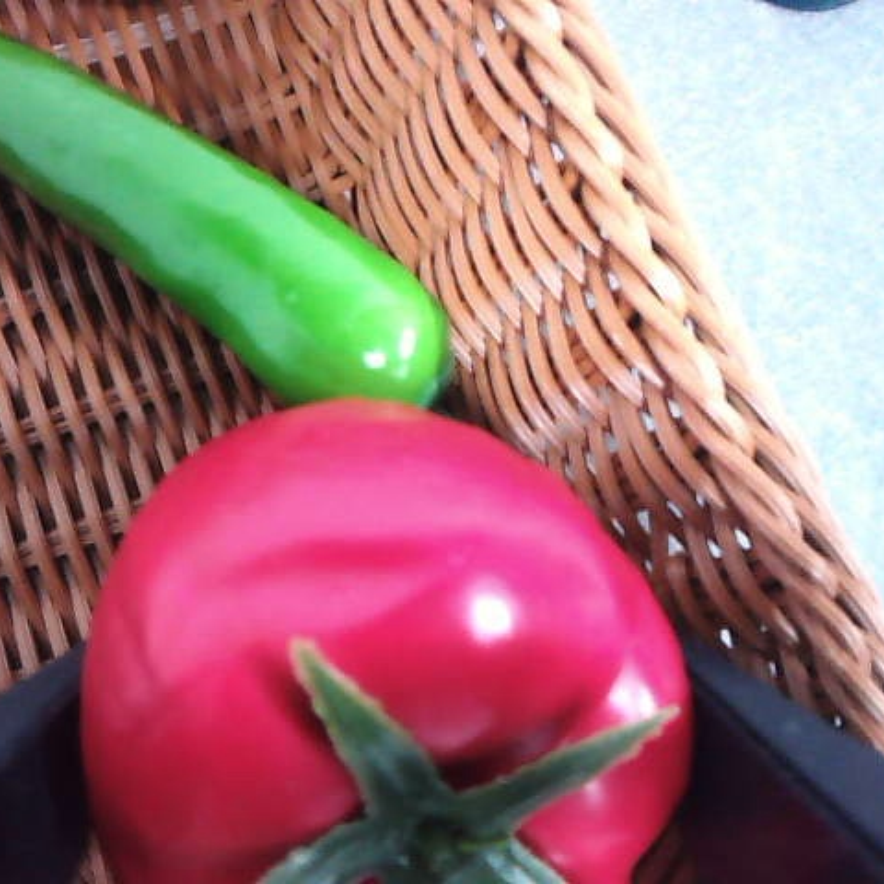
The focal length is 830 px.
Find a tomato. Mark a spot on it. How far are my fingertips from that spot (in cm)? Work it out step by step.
Where the fingertips would meet: at (394, 643), depth ≈ 12.3 cm
Tomato: at (383, 636), depth ≈ 7.6 cm
Ahead = object depth - fingertip depth = 7.6 - 12.3 = -4.7 cm
Right of the fingertips ≈ -0.1 cm
Down from the fingertips ≈ -1.2 cm
Straight-line distance = sqrt(ahead^2 + right^2 + down^2) = sqrt((-4.7)^2 + (-0.1)^2 + (-1.2)^2) = 4.9 cm
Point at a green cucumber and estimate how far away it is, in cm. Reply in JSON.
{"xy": [135, 203], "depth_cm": 13.6}
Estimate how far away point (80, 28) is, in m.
0.17
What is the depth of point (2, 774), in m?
0.09
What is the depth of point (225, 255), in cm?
13.4
